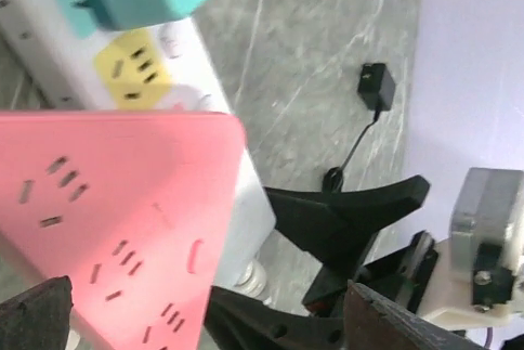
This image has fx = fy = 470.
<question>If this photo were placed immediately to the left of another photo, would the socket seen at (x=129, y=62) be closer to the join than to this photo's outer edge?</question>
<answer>no</answer>
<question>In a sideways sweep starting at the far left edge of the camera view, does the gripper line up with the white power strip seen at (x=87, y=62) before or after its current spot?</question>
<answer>before</answer>
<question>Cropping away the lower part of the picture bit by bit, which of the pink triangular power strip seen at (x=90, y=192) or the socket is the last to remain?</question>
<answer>the socket</answer>
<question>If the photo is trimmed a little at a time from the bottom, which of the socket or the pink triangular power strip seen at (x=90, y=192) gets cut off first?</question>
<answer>the pink triangular power strip</answer>
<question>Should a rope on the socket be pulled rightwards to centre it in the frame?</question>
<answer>yes</answer>
